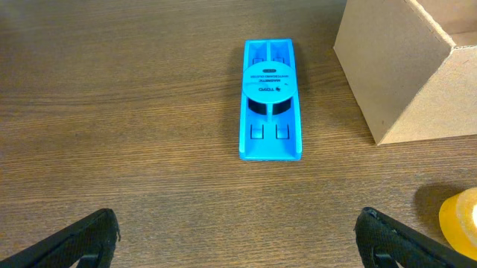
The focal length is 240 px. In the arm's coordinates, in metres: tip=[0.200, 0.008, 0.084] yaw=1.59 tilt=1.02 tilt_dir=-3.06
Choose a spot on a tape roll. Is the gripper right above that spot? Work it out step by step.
Tape roll: pixel (457, 213)
Where the gripper would land: (250, 250)
Gap right in the image ≈ 0.141 m
Gap up in the image ≈ 0.020 m
Image right, in the arm's axes = (cos(yaw), sin(yaw)) = (cos(1.59), sin(1.59)) = (-0.019, 1.000)
Image up, in the arm's axes = (-sin(yaw), cos(yaw)) = (-1.000, -0.019)
Move = gap right · image right + gap up · image up = 0.141 · (-0.019, 1.000) + 0.020 · (-1.000, -0.019) = (-0.023, 0.141) m
Target = tip + move = (0.200, 0.008) + (-0.023, 0.141) = (0.177, 0.149) m
Distance to move = √((-0.023)² + 0.141²) = 0.143 m
Lined up (within 0.02 m)? 0.143 ≥ 0.02, so no
